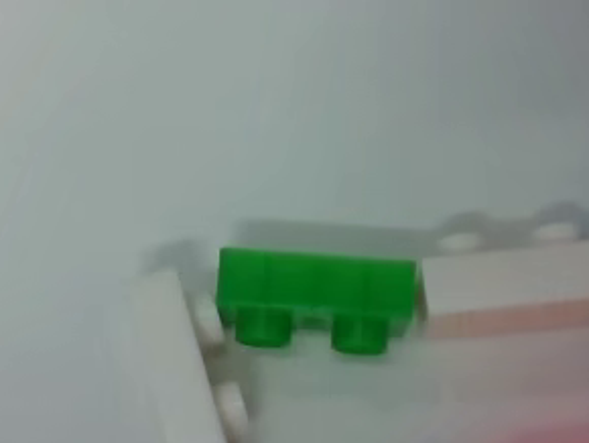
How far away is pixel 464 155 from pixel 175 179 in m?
0.051

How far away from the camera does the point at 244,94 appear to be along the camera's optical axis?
222mm

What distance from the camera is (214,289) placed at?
211 millimetres

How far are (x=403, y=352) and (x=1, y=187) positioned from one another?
76 millimetres

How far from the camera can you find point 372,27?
0.226 meters

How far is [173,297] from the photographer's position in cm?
19.8

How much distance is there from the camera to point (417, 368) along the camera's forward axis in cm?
20.7

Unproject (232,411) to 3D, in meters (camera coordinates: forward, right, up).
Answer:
(0.195, -0.010, -0.030)

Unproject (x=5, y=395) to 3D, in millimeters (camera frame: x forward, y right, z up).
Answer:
(205, -49, -29)

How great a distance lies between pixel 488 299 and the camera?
0.196 metres

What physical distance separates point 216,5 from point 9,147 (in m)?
0.046

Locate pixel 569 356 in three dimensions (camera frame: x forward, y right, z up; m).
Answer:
(0.208, 0.046, -0.023)

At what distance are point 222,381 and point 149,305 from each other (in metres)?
0.019

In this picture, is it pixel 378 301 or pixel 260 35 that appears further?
pixel 260 35

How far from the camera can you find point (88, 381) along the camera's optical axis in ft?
0.677

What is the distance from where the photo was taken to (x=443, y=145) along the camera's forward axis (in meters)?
0.219

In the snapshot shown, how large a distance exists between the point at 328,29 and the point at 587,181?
0.054m

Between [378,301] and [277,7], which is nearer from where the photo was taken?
[378,301]

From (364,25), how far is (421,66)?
13 millimetres

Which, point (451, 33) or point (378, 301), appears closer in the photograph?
point (378, 301)

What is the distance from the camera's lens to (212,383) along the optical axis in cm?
20.5
